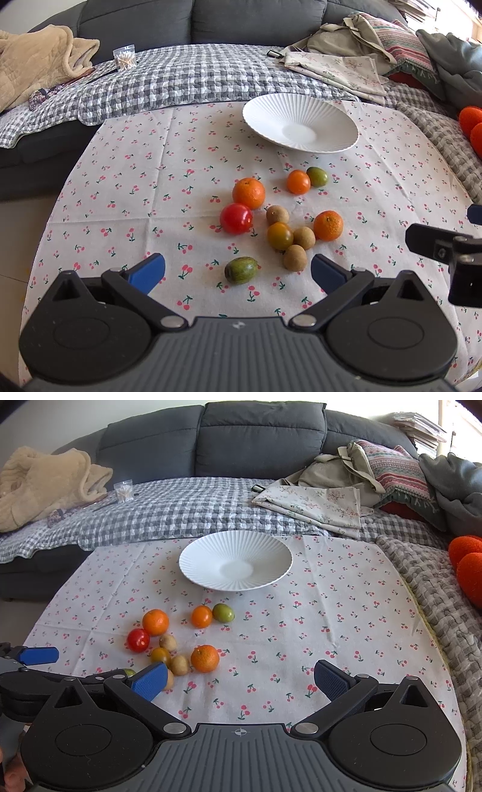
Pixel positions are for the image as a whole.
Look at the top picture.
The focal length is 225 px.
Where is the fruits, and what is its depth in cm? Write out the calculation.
Pixel: (280, 217)
Endpoints: (266, 215), (288, 213)
Apparent size = sqrt((288 - 266)**2 + (215 - 213)**2) = 22 px
Real size ~ 2.6 cm
Depth = focal length * real size / apparent size = 225 * 2.6 / 22 = 26.6 cm
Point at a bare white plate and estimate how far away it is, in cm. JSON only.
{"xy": [301, 127], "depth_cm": 41.2}
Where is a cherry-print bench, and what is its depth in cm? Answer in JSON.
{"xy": [127, 181], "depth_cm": 32.2}
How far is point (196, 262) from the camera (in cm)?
24.3
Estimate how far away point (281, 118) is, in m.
0.416
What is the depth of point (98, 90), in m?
0.456
